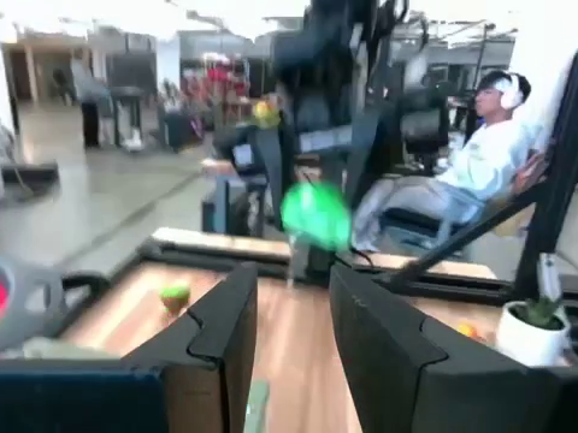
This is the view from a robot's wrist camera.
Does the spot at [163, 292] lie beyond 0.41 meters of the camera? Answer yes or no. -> Yes.
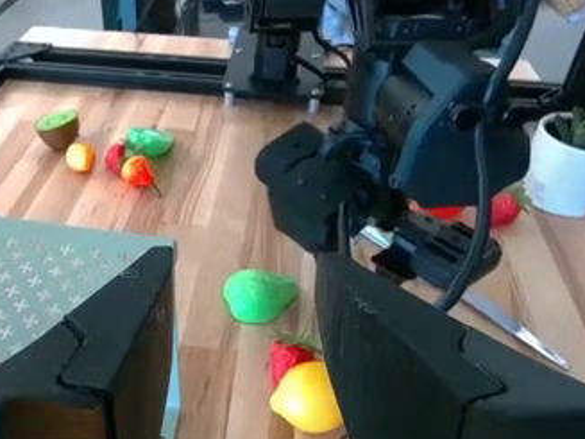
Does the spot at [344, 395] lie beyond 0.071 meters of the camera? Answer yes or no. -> Yes.
